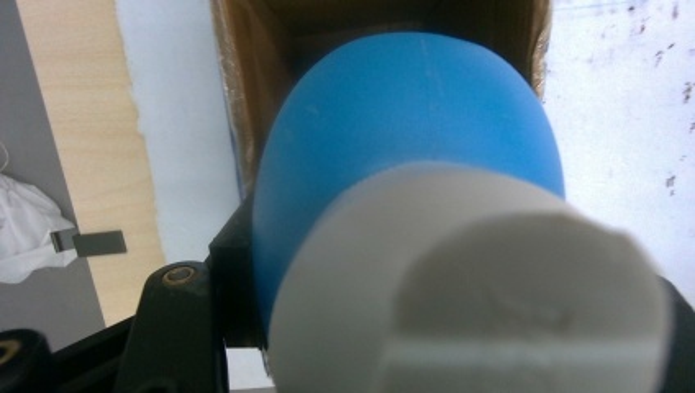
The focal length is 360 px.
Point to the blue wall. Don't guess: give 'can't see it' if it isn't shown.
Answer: can't see it
Range to the white cap near (467, 285)? Don't guess: give 'can't see it' if it isn't shown.
Answer: Seen from the camera, the white cap near (467, 285) lies at a depth of 5.8 cm.
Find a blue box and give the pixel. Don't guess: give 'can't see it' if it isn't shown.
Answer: can't see it
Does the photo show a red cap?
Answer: Nope
